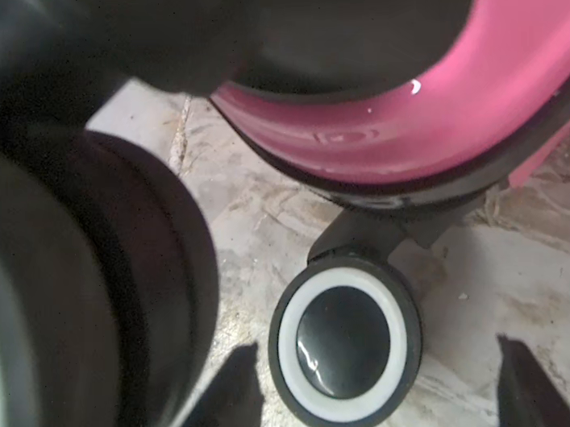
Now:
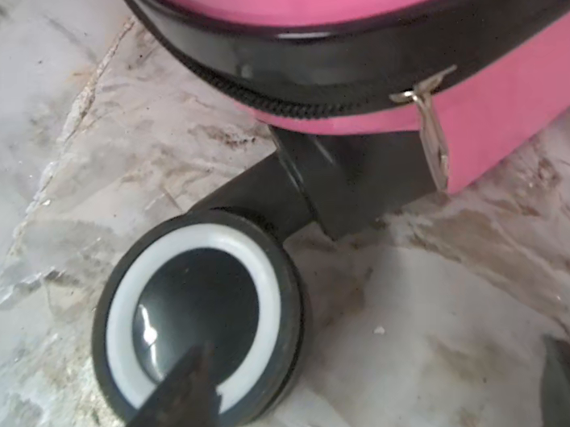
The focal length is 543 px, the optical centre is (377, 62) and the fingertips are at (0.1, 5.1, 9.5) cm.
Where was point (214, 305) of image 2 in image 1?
[354, 331]
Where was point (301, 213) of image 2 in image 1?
[397, 234]
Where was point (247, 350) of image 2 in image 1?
[387, 360]
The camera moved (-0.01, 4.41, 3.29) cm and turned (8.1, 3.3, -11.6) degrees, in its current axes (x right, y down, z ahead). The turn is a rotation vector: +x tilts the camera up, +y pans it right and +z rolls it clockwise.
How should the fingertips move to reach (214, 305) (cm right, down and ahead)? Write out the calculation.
Match in image 1: (354, 331)
Lens distortion: small, but non-square pixels can throw off triangulation
Estimated depth ~ 14.2 cm
Right of the camera ~ -4.3 cm
Down from the camera ~ 5.9 cm
Offset = (right, down, depth) - fingertips = (-4.3, 5.9, 14.2) - (0.1, 5.1, 9.5) = (-4.4, 0.8, 4.7) cm
Between the fingers? no
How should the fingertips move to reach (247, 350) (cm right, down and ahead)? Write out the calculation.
Match in image 1: (387, 360)
Lens distortion: small, but non-square pixels can throw off triangulation
Estimated depth ~ 13.7 cm
Right of the camera ~ -3.3 cm
Down from the camera ~ 6.8 cm
Offset = (right, down, depth) - fingertips = (-3.3, 6.8, 13.7) - (0.1, 5.1, 9.5) = (-3.4, 1.7, 4.2) cm
Between the fingers? no
